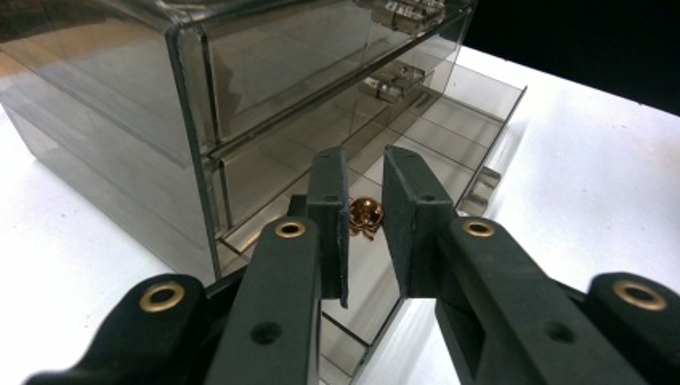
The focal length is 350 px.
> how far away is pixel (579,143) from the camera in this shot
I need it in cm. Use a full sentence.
From where the picture was taken, pixel (579,143) is about 26.0cm away.
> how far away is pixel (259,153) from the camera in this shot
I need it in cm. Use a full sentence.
From where the picture was taken, pixel (259,153) is about 10.6cm away.
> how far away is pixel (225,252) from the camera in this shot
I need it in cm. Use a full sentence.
From where the picture was taken, pixel (225,252) is about 11.4cm away.
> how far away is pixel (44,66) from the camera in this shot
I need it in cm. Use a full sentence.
From where the picture was taken, pixel (44,66) is about 10.4cm away.
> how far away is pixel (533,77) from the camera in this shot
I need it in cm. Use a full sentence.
From where the picture was taken, pixel (533,77) is about 33.8cm away.
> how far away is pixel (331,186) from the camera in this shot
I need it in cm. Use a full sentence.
From where the picture was taken, pixel (331,186) is about 8.7cm away.
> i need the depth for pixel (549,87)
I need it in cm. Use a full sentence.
The camera depth at pixel (549,87) is 32.6cm.
